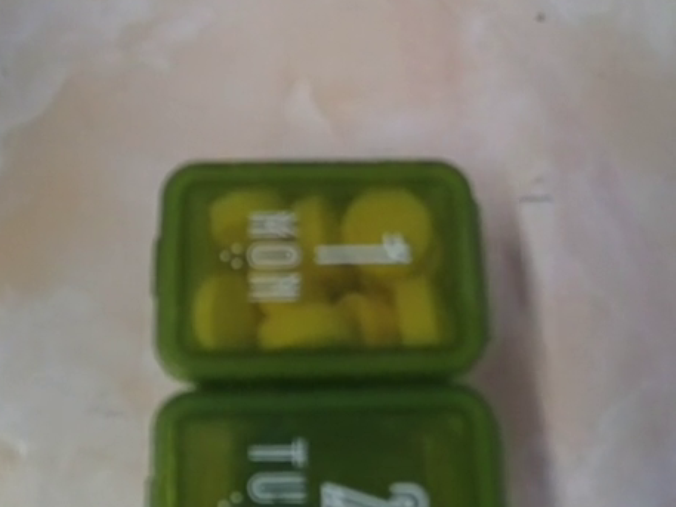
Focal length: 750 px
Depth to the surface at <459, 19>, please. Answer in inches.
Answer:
5.2 in
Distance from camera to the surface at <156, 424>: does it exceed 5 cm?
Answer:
Yes
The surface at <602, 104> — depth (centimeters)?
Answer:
13.0 cm
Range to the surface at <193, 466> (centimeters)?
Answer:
8.2 cm
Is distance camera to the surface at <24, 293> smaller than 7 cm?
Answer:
No
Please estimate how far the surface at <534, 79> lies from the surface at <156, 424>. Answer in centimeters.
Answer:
8.8 cm
